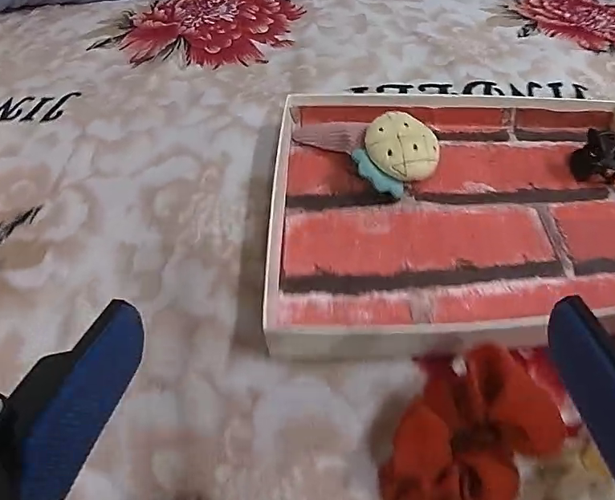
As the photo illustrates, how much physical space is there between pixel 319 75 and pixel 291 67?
0.040 metres

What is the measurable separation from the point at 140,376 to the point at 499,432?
20.2 cm

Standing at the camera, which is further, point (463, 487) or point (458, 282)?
point (458, 282)

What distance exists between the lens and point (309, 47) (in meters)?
0.553

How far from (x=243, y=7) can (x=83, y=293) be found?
1.610 feet

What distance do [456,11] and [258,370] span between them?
575mm

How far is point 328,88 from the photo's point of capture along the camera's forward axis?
0.489 meters

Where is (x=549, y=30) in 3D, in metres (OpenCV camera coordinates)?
(0.337, -0.297, 0.581)

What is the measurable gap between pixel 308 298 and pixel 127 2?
2.073ft

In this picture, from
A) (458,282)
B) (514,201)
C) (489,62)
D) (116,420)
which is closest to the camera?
(116,420)

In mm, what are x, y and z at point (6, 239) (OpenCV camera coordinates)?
(-248, 1, 356)

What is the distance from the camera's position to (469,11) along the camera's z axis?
2.031 feet

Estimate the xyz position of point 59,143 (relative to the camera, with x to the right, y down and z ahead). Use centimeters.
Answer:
(-24.9, -9.6, 44.2)

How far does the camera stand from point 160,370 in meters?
0.288

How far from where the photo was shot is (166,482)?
0.243 m

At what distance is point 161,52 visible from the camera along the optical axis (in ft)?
1.832

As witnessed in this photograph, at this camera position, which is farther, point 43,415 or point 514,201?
point 514,201

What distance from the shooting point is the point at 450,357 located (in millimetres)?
289

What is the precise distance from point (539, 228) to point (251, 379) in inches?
9.28

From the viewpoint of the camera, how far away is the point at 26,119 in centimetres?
47.7

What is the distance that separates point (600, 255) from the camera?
1.072 feet

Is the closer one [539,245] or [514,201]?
[539,245]

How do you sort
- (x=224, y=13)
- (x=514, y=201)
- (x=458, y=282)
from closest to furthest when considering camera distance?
1. (x=458, y=282)
2. (x=514, y=201)
3. (x=224, y=13)
